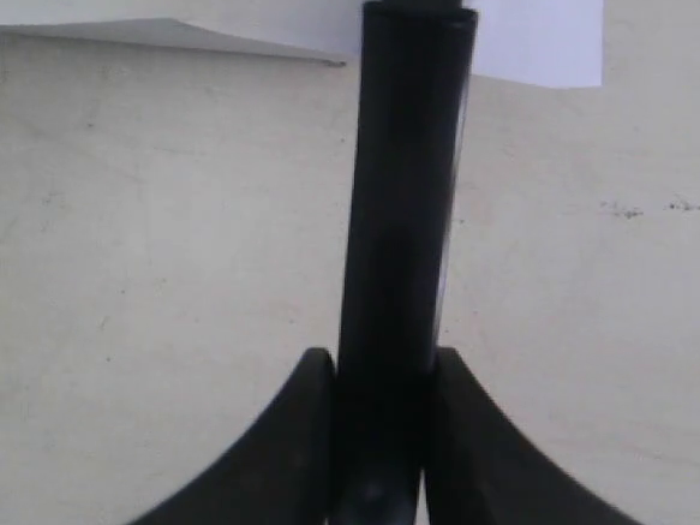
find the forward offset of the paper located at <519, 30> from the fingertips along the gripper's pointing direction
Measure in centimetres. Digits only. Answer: 3.7
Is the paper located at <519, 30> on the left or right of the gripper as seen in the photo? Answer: right
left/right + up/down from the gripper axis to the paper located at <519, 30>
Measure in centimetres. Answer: 3.2 right, 6.9 up
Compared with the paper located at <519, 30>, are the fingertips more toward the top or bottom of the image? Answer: bottom
